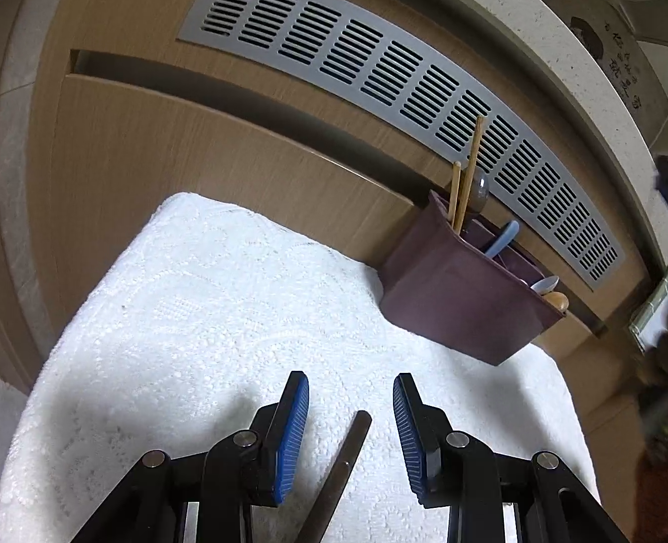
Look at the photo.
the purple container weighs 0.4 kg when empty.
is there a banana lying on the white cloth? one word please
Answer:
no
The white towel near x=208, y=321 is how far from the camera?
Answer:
It's 18.2 centimeters away.
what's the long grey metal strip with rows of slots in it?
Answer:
a vent grille
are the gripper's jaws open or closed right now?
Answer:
the gripper's jaws are open.
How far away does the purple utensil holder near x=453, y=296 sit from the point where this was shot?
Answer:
That's 24.9 centimeters.
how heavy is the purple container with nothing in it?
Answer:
it weighs 0.4 kg when empty.
